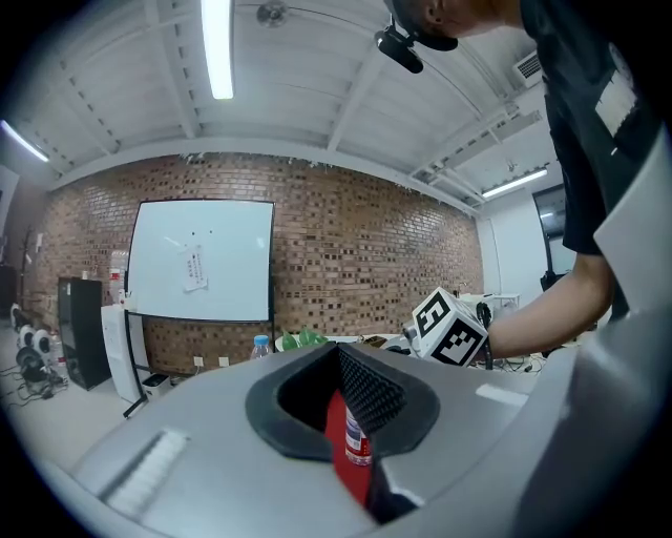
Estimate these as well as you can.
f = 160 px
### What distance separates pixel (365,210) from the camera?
1.83 meters

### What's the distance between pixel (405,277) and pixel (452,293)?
1.12 meters

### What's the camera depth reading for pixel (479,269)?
2.75 meters

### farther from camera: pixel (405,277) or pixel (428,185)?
pixel (428,185)

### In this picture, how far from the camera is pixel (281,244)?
1.44 meters

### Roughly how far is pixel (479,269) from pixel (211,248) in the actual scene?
4.37 meters

